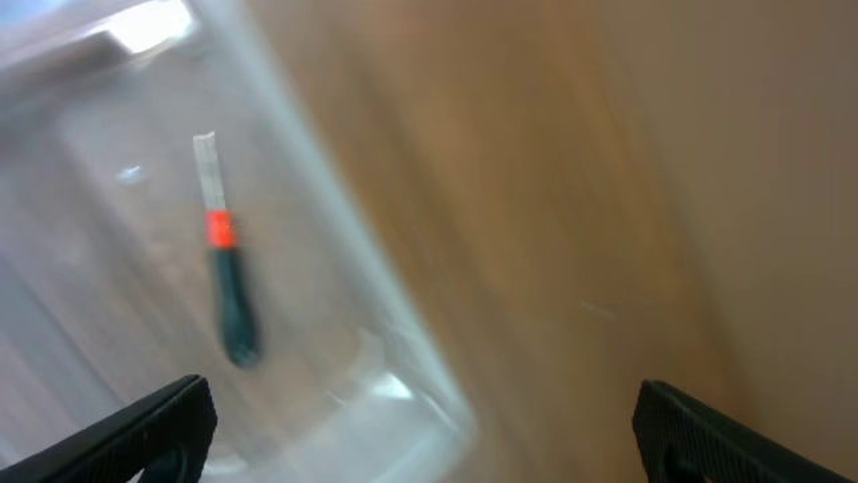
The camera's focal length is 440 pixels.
Measure the sideways offset of the red-and-black-handled screwdriver located at (239, 334) from the jaws. Use cm. Just the number. Positive means right.
-12.1

Would the gripper still be short of the red-and-black-handled screwdriver located at (239, 334) after advancing 10 cm in the direction it points?
Yes.

